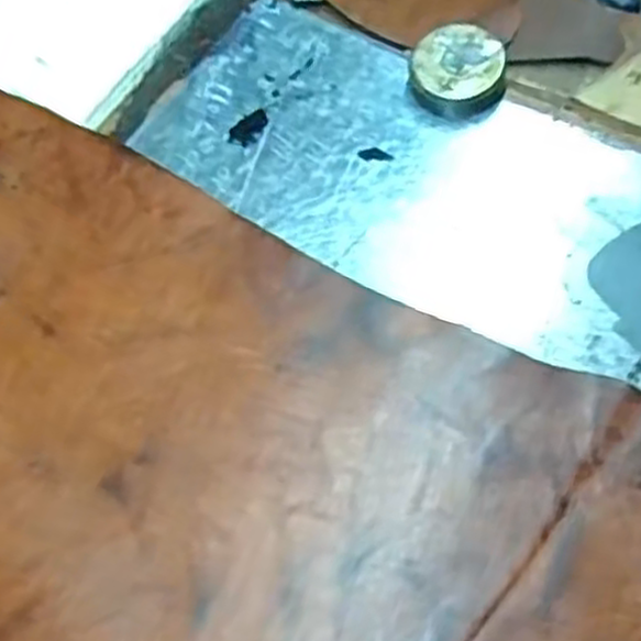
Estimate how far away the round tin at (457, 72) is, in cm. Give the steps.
Endpoints: (407, 72), (506, 72)
Real size ≈ 8.0 cm
Size in the image = 506 - 407 = 99 px
Focal length ≈ 830 px
Distance = focal length * real size / size in the image = 830 * 8.0 / 99 = 67.1 cm
